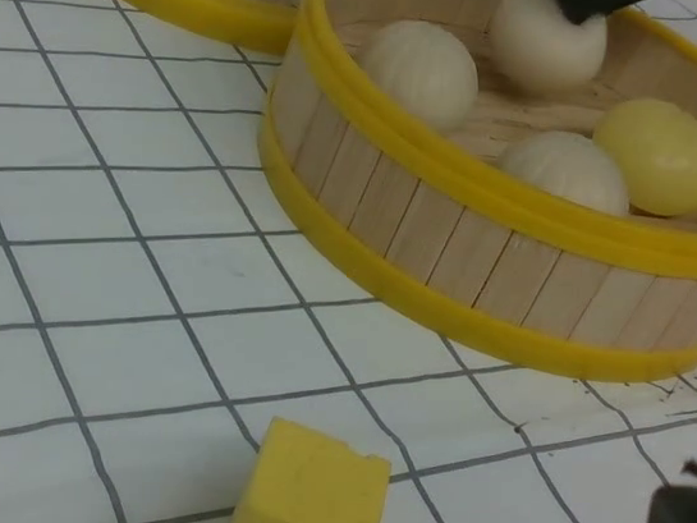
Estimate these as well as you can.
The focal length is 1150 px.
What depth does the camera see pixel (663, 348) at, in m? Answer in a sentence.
The range from the camera to pixel (663, 348) is 0.430 metres.
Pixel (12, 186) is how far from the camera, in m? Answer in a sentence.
From the viewpoint of this photo, pixel (12, 186) is 0.395 metres away.
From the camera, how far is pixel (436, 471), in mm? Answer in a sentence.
Looking through the camera, pixel (436, 471) is about 363 millimetres away.
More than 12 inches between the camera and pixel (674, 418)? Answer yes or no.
Yes
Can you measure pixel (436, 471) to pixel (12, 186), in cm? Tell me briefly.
Straight-line distance, pixel (436, 471) to pixel (12, 186): 17.4 centimetres.
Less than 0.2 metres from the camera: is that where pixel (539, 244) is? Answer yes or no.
No
